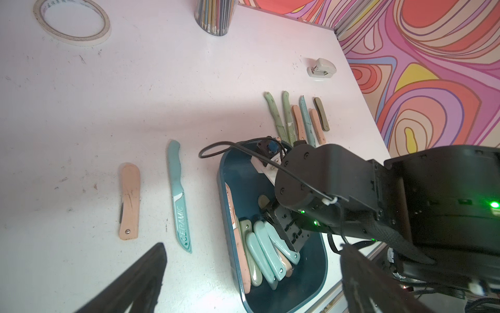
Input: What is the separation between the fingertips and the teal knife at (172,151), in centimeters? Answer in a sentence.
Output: The teal knife at (172,151) lies roughly 24.4 centimeters from the fingertips.
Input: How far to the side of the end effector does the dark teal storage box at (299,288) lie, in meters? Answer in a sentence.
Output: The arm's lateral step to align the jaws with the dark teal storage box at (299,288) is 0.079 meters right.
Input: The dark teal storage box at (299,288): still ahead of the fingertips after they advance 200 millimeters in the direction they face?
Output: no
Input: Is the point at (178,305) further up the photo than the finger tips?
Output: No.
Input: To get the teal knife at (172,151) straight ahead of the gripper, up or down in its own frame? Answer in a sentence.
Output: For pointing at the teal knife at (172,151), the required vertical shift in gripper coordinates is down.
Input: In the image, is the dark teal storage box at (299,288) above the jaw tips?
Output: No.
